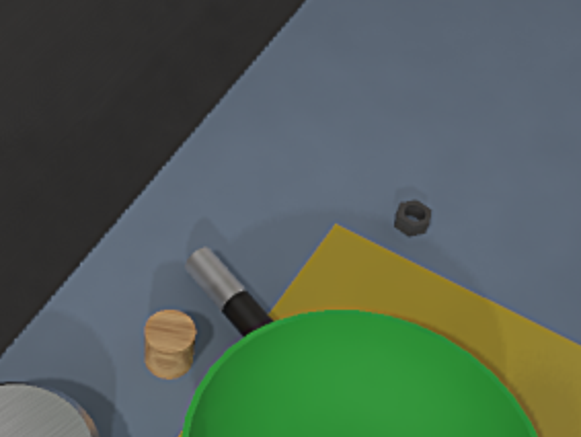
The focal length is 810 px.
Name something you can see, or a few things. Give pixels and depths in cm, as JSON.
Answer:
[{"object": "nut", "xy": [415, 212], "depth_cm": 51.1}, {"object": "battery", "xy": [226, 292], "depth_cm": 43.2}]

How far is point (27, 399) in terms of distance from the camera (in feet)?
1.16

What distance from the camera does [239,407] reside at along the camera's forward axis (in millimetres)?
380

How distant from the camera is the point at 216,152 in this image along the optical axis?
1.730 ft

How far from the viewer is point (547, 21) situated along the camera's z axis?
26.36 inches

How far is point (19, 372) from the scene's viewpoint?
1.314 feet

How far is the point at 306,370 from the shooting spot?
399 mm

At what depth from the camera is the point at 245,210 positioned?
0.50 meters
